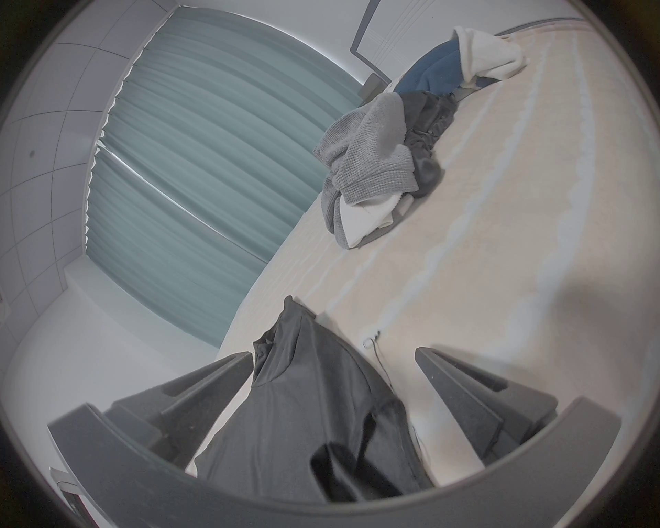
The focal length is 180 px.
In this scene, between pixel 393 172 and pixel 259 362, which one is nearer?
pixel 393 172

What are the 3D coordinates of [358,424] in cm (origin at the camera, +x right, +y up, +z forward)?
(1.8, -10.0, 8.8)

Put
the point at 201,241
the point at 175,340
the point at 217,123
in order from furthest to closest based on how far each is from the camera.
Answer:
1. the point at 175,340
2. the point at 201,241
3. the point at 217,123

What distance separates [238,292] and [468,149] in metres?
1.975

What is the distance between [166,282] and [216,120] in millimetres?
1709

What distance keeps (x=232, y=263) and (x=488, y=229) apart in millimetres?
1802

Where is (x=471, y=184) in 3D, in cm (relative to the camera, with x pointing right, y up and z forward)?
(12.9, 7.3, 12.7)

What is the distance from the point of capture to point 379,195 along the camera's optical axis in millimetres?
177

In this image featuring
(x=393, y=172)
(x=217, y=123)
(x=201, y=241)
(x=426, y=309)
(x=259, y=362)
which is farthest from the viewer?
(x=201, y=241)

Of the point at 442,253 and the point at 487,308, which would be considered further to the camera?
the point at 442,253

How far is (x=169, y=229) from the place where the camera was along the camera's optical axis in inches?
52.03

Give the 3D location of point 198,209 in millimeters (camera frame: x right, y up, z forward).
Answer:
(-1142, 474, 1295)

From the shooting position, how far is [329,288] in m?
0.243

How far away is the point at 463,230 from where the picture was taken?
115 mm

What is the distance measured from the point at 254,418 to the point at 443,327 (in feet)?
0.863

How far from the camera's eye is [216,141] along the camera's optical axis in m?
1.066

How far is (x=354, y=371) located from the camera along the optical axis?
11.9 centimetres

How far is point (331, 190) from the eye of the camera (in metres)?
0.288

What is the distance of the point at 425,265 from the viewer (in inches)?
5.20

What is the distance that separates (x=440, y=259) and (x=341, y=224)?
0.542 ft

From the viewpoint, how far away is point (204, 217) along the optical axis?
1334 mm

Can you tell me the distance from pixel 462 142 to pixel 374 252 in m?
0.184

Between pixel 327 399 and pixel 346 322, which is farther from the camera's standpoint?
pixel 346 322
